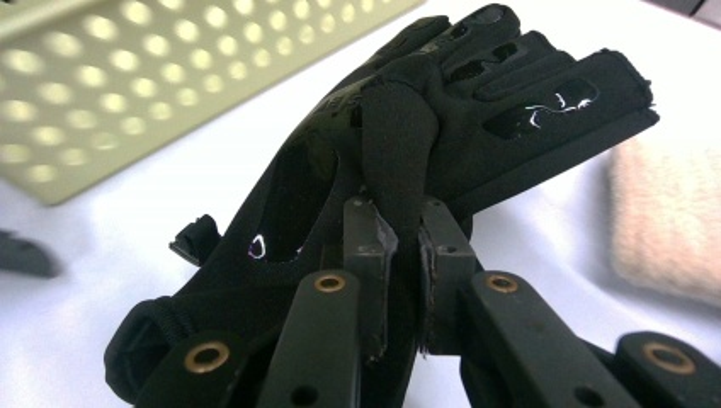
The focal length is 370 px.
- Along the viewing direction, how far away is the black glove at (x=442, y=128)?
- Looks like 10.3cm.
- How far does the camera sit from pixel (x=684, y=359)?
- 5.4cm from the camera.
- For this image, determine the depth of pixel (x=128, y=184).
- Somewhere near 19.3cm.
- What's the straight distance from pixel (x=128, y=184) over to pixel (x=264, y=252)?
- My estimate is 12.9cm.
- Pixel (x=264, y=252) — depth?
- Pixel (x=264, y=252) sits about 10.8cm away.
